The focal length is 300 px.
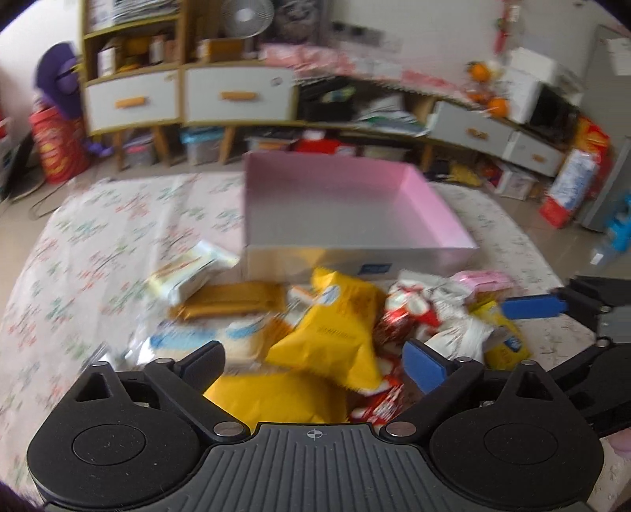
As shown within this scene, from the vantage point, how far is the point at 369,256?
0.886ft

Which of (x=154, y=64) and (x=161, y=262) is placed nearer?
(x=161, y=262)

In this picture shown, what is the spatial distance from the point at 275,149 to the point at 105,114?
26.80 inches

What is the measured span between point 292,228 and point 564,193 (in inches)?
64.41

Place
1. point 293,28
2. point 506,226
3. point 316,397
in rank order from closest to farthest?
1. point 316,397
2. point 506,226
3. point 293,28

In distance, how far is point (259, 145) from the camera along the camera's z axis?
1028 millimetres

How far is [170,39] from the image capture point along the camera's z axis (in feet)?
2.346

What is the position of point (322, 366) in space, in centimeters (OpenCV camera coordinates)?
(0.4, 5.9, 18.0)

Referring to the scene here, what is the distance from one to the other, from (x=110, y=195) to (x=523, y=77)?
1.608 metres

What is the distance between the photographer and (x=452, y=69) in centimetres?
105.8

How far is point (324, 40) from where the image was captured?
92.7 cm

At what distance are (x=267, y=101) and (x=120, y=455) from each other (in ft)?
3.429

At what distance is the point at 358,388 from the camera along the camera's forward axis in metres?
0.178

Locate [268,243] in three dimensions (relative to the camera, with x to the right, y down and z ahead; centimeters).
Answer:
(-5.2, -3.1, 31.4)

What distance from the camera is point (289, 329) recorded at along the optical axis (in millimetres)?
237

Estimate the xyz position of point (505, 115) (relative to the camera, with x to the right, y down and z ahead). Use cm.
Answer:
(89.8, -74.5, 103.9)

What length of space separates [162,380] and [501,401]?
9.9cm

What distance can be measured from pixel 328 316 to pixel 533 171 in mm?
1660

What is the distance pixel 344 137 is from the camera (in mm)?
1039

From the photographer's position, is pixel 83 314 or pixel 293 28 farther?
pixel 293 28

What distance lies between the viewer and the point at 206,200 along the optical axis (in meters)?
0.360

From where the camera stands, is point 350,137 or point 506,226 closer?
point 506,226

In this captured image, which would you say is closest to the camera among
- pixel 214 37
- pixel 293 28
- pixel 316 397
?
pixel 316 397
